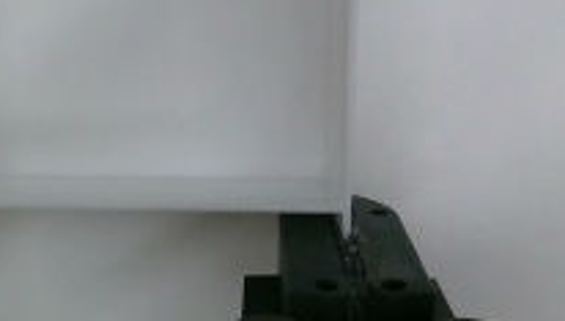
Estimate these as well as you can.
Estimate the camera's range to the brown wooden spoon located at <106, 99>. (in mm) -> I can't spot any brown wooden spoon.
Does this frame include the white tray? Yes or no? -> yes
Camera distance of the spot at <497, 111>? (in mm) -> 159 mm from the camera.
